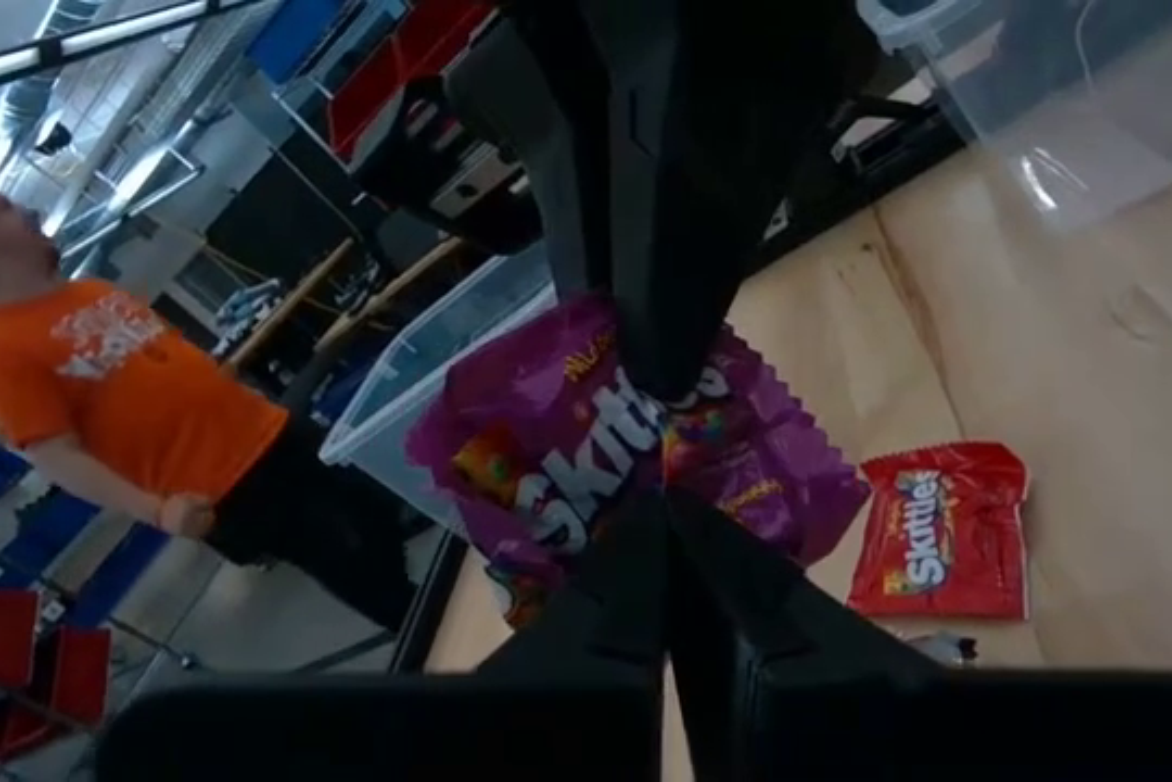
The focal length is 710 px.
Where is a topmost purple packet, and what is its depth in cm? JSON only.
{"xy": [541, 435], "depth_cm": 10.9}
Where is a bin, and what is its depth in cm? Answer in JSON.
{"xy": [502, 294], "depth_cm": 60.0}
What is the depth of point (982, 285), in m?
0.389
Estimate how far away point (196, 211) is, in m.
4.559
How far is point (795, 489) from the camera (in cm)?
11.1
